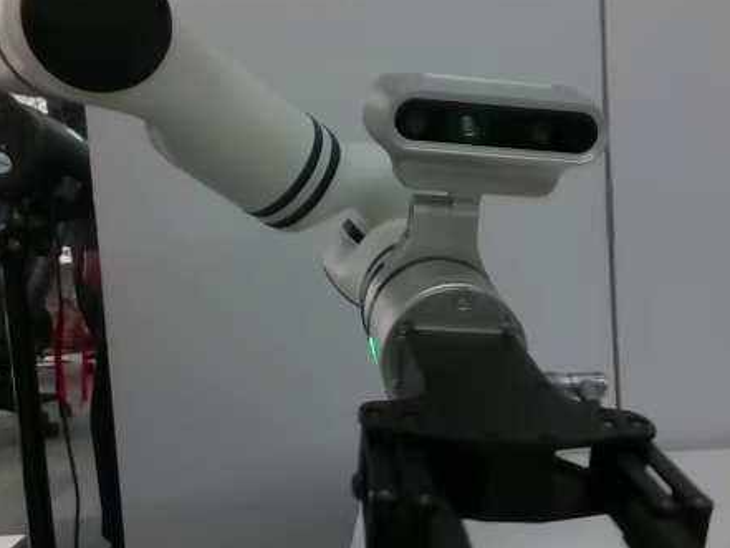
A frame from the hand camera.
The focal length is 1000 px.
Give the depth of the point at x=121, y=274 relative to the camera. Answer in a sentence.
From the lens, the point at x=121, y=274 is about 79.9 cm away.
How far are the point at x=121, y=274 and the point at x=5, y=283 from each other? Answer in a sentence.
Measured point to point, the point at x=121, y=274 and the point at x=5, y=283 are 87.8 cm apart.
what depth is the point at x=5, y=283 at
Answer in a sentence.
Looking through the camera, the point at x=5, y=283 is about 159.6 cm away.
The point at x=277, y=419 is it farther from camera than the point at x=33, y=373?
No
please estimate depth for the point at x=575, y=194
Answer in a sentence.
The point at x=575, y=194 lies at roughly 75.8 cm from the camera.
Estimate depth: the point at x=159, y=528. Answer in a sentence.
The camera sees the point at x=159, y=528 at a depth of 82.7 cm.
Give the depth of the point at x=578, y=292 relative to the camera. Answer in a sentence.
From the lens, the point at x=578, y=292 is about 76.9 cm away.
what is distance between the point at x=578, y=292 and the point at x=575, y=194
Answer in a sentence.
As the crow flies, the point at x=578, y=292 to the point at x=575, y=194 is 7.6 cm.
